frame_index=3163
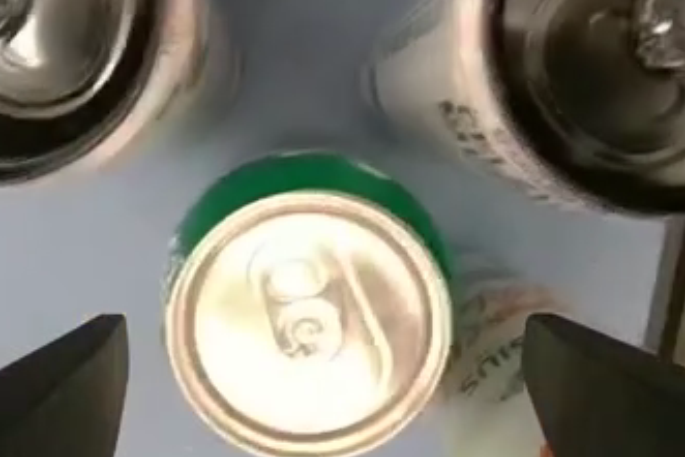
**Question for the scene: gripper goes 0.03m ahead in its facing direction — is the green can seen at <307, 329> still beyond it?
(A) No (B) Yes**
A

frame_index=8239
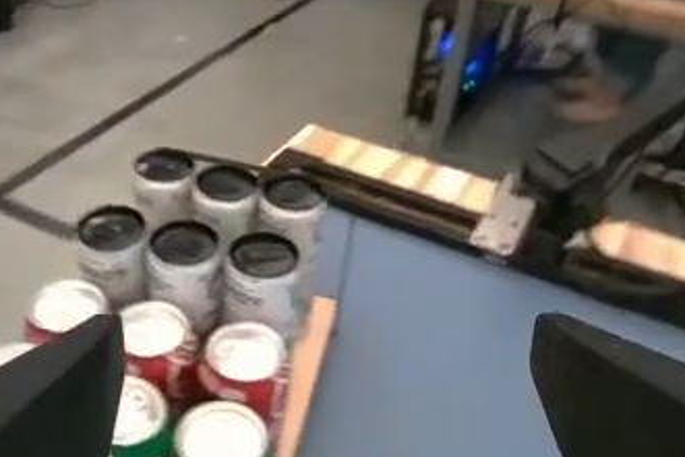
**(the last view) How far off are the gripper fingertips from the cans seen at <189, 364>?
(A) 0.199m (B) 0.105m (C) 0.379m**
C

